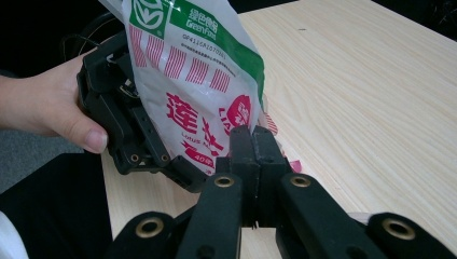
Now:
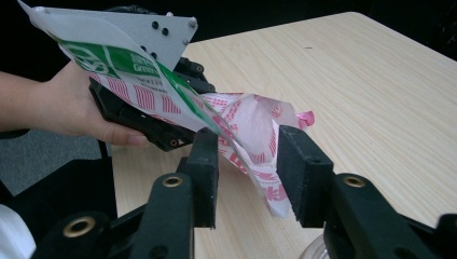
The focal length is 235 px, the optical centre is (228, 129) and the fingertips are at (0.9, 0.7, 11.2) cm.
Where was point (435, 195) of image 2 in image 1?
[434, 176]
